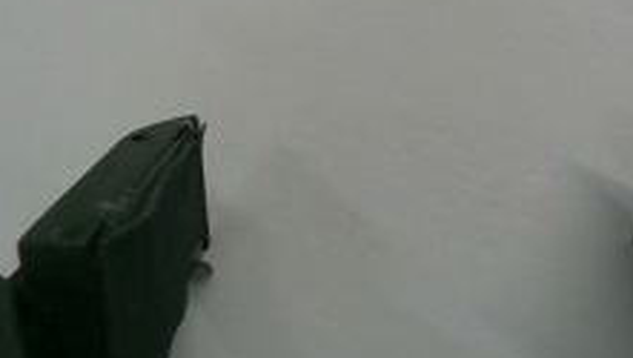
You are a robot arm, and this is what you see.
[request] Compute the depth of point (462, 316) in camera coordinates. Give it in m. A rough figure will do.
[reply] 0.10 m
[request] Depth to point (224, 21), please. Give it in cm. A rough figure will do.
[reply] 13 cm
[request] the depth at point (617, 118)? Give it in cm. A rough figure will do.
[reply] 12 cm
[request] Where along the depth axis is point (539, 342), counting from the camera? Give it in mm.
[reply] 101 mm
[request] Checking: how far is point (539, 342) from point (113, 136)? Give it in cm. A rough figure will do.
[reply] 9 cm
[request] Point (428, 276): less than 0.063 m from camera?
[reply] nope
